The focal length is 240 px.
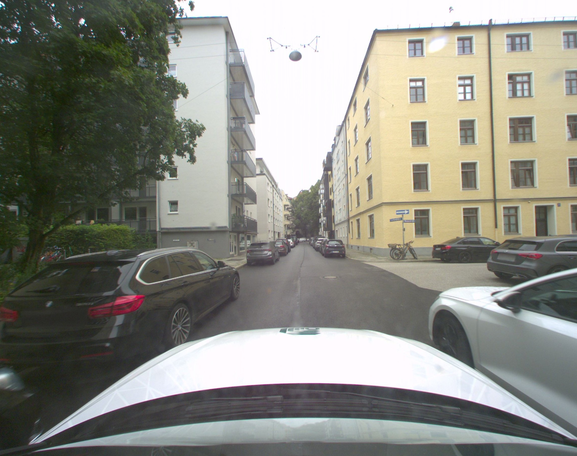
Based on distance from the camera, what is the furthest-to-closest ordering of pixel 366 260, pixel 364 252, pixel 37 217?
pixel 364 252
pixel 366 260
pixel 37 217

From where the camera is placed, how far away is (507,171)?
679 inches

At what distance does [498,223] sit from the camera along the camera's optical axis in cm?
1703

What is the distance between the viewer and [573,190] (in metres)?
16.9

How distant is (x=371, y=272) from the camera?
31.7ft

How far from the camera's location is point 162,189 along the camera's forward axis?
19948mm

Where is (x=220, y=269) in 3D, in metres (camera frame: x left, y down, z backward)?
(1.48, 0.90, -5.38)

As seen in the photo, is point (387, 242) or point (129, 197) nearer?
point (129, 197)

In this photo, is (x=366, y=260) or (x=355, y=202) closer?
(x=366, y=260)

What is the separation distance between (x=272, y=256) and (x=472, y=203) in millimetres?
14906

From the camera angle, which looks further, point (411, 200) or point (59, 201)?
point (411, 200)

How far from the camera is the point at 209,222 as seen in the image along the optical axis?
776 inches

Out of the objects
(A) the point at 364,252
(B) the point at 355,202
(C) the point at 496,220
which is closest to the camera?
(C) the point at 496,220

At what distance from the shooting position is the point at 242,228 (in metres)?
20.3

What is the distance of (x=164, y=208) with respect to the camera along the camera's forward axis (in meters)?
20.0

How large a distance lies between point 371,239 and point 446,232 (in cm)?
556

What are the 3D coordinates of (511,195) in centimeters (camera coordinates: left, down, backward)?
(-1609, -231, -1715)

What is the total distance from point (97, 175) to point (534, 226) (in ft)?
82.6

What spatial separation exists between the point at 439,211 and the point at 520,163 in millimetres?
6858

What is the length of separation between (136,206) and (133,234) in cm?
530

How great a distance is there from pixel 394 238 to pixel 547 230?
11420mm

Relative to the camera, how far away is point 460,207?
56.8 feet

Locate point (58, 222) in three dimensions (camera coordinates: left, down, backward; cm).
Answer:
(681, -14, -748)
